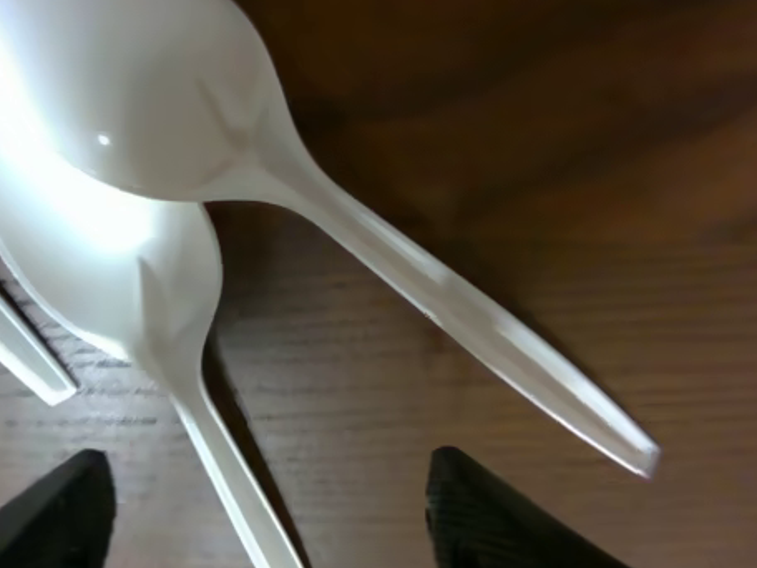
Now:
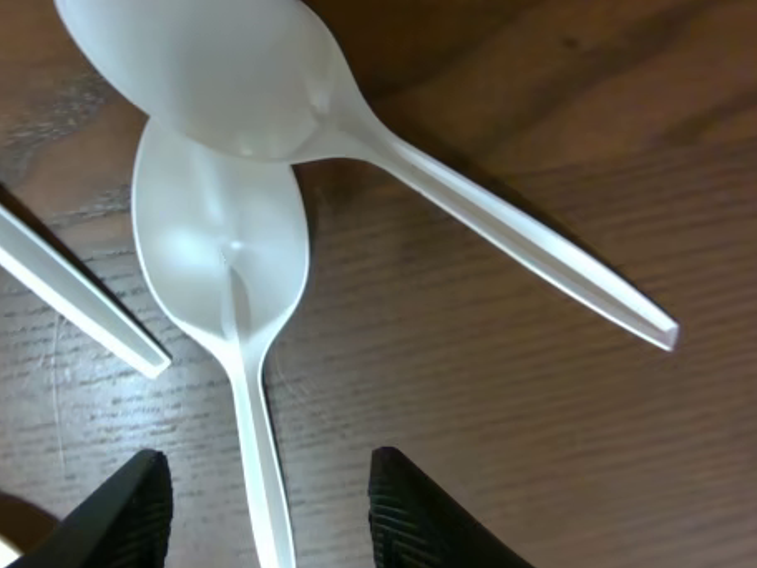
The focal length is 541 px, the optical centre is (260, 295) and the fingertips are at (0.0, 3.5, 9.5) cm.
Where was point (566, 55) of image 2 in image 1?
[605, 109]
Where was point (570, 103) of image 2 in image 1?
[596, 168]
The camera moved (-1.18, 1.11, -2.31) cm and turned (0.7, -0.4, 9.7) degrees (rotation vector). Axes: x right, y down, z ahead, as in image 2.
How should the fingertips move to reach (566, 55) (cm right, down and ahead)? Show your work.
In image 1: (605, 109)
Lens distortion: small
Corrected for the turn = (605, 109) rotated by (-0.7, 0.4, -9.7) degrees = (573, 60)
Disparity in x = 573 - 566 = 7 px, too small to triangulate
Estimated depth ~ 11.5 cm
Right of the camera = (x - centre x) * depth / focal length = (566 - 260) * 11.5 / 541 = 6.5 cm
Down from the camera = (y - centre y) * depth / focal length = (55 - 295) * 11.5 / 541 = -5.1 cm
From the fingertips = (right, down, depth) - fingertips = (6.5, -5.1, 11.5) - (0.0, 3.5, 9.5) = (6.5, -8.6, 2.0) cm
Is that point where the fingertips would close? no
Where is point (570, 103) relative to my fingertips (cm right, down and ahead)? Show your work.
In image 1: (596, 168)
Lens distortion: small
Corrected for the turn = (596, 168) rotated by (-0.7, 0.4, -9.7) degrees = (574, 119)
Disparity in y = 119 - 103 = 16 px
Pixels from centre = 119 - 295 = -176 px
Depth = (focal length * move down - pixels from centre * move ahead) / disparity = (541 * 1.11 - (-176) * (-2.31)) / 16 = (600.51 - 406.56) / 16 = 193.95 / 16 = 12.1 cm
Right of the camera = (x - centre x) * depth / focal length = (570 - 260) * 12.1 / 541 = 6.9 cm
Down from the camera = (y - centre y) * depth / focal length = (103 - 295) * 12.1 / 541 = -4.3 cm
From the fingertips = (right, down, depth) - fingertips = (6.9, -4.3, 12.1) - (0.0, 3.5, 9.5) = (6.9, -7.8, 2.6) cm
Is that point where the fingertips would close? no
